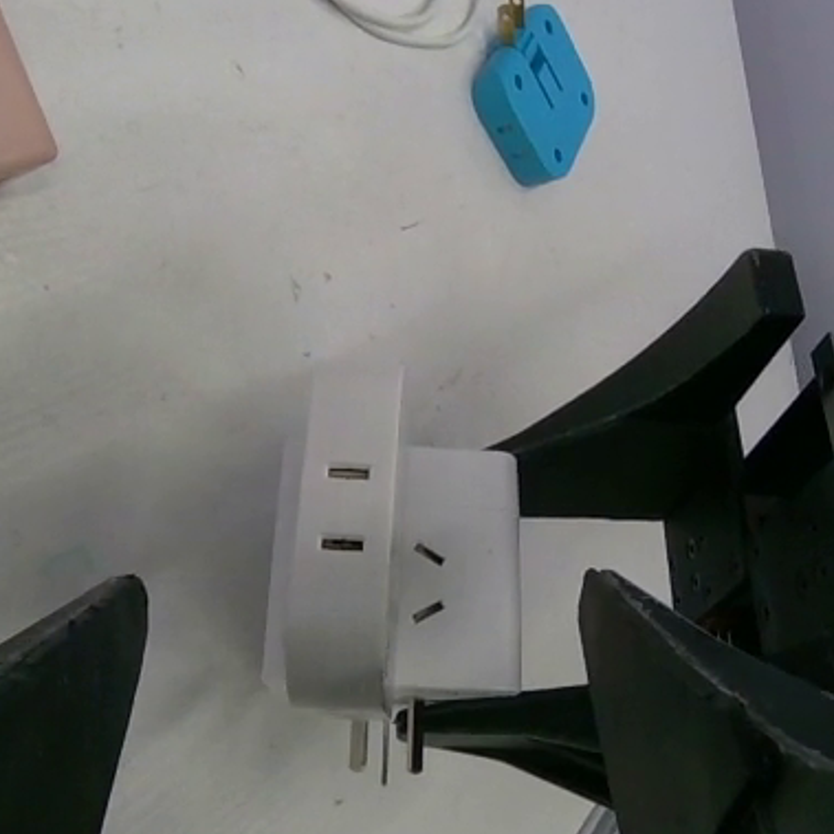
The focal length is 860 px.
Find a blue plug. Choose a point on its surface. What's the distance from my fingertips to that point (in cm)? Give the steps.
Where the fingertips would meet: pixel (365, 584), depth ≈ 14.8 cm
Blue plug: pixel (535, 89), depth ≈ 34.5 cm
Forward = object depth - fingertip depth = 34.5 - 14.8 = 19.7 cm
Right of the fingertips ≈ 5.8 cm
Down from the fingertips ≈ -16.7 cm
Total distance = √(forward² + right² + down²) = √(19.7² + 5.8² + (-16.7)²) = 26.5 cm
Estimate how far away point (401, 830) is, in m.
0.29
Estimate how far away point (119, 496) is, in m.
0.22
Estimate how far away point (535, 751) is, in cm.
22.2
